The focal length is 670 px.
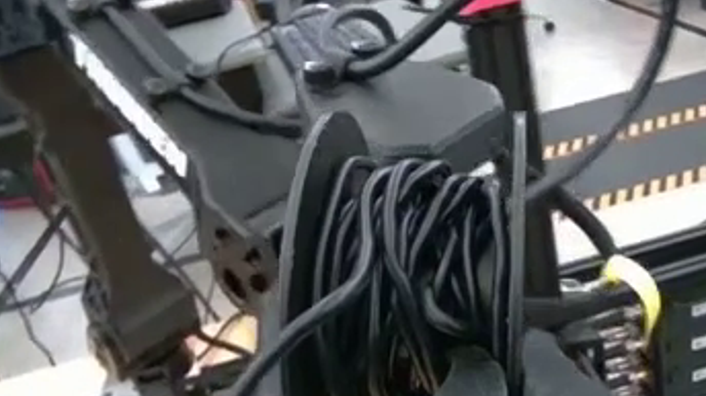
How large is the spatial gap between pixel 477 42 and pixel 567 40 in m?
3.549

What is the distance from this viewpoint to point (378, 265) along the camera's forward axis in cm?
12.1

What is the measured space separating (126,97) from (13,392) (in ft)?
1.923

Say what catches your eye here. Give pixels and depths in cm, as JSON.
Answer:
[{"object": "coil", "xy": [421, 267], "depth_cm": 11.9}]

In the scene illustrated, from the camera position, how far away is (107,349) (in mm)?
587

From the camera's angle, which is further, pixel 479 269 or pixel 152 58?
pixel 152 58

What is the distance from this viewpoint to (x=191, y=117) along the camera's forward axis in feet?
1.195

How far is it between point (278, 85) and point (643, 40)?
3.040m

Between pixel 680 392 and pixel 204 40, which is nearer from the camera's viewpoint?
pixel 680 392

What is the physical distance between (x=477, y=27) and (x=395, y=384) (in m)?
0.446

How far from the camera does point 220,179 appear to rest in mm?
341

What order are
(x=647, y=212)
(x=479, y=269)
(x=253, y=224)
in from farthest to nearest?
(x=647, y=212), (x=253, y=224), (x=479, y=269)

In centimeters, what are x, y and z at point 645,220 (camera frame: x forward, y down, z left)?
(193.3, 6.5, -89.2)

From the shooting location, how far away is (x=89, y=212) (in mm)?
523

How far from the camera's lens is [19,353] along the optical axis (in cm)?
233.3

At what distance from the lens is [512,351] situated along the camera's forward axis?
3.67 inches

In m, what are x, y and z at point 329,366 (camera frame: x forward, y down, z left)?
(0.117, 0.030, 0.004)

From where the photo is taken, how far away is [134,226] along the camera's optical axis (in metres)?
0.554
